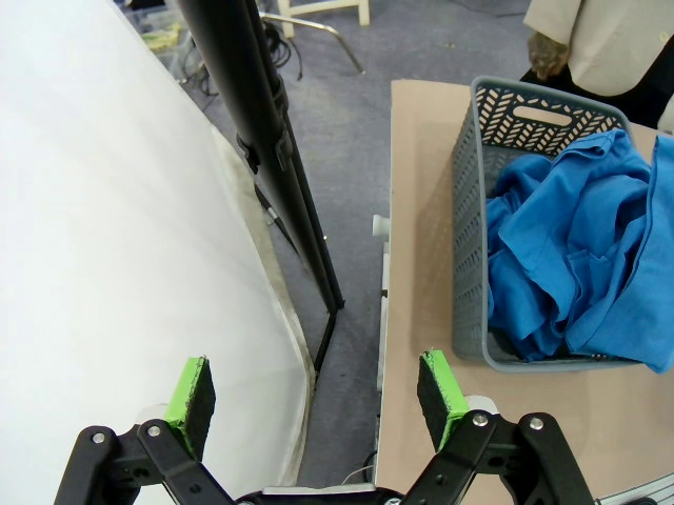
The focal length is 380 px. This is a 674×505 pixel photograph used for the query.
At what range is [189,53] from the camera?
1.56 metres

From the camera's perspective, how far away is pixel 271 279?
1282 millimetres

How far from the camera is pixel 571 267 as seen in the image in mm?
315

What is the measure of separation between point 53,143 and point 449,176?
51.5cm

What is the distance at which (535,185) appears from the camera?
353 mm

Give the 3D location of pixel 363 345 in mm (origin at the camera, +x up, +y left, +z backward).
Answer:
(-308, -95, -1282)

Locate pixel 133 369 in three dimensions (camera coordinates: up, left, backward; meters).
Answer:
(-0.131, 0.232, -0.382)

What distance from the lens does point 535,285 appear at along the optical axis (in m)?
0.32

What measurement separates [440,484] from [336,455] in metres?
1.28

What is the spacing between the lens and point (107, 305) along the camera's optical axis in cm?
38.5

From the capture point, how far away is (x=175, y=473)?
0.242 ft

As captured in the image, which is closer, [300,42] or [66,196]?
[66,196]

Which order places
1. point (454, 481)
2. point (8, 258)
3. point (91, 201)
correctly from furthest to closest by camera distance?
point (91, 201) > point (8, 258) > point (454, 481)

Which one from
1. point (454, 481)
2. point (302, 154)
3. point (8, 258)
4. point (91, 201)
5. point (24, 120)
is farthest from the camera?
point (302, 154)

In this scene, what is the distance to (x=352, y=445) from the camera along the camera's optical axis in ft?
3.91

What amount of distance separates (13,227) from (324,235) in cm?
115.9

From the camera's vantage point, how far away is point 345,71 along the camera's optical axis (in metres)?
1.57

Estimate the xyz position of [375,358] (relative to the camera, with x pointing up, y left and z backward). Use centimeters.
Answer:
(-35.0, -13.4, -126.9)

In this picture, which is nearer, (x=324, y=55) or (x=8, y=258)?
(x=8, y=258)

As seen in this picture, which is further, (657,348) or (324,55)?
(324,55)

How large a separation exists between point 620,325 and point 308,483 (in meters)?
1.20

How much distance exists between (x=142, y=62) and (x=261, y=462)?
1.10m

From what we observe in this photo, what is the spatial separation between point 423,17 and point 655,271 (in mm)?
1863
